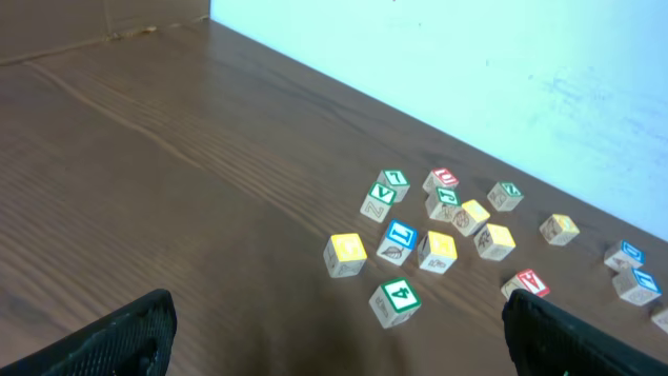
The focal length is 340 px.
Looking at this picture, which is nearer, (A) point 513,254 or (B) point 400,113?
(A) point 513,254

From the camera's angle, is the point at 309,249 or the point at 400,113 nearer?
the point at 309,249

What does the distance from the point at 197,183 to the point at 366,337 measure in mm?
235

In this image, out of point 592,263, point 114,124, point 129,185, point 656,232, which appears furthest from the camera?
point 656,232

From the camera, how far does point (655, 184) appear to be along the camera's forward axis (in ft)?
1.716

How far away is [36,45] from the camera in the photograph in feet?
1.478

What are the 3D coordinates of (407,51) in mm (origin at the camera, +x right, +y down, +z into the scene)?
(123, -228, 569)

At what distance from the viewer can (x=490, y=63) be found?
1.734 ft

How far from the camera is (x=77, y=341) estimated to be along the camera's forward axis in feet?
0.213

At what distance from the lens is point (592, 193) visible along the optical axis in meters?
0.568

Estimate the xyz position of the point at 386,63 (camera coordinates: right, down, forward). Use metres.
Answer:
(0.092, -0.216, 0.595)

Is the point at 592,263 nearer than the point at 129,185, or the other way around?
the point at 129,185

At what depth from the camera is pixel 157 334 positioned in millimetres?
87

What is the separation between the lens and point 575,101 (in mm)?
508

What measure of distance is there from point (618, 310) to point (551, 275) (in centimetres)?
8.5

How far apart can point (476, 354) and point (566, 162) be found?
40.3 cm

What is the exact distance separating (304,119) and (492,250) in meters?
0.315

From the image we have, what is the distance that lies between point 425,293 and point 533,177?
36.8 cm

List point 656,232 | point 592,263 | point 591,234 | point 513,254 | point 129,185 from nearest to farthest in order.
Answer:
point 129,185 → point 513,254 → point 592,263 → point 591,234 → point 656,232

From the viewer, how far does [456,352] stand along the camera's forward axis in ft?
1.023

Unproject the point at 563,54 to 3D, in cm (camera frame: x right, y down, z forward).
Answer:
(33.0, -19.2, 48.4)

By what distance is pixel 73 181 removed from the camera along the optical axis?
330mm

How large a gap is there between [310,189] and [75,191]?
236mm
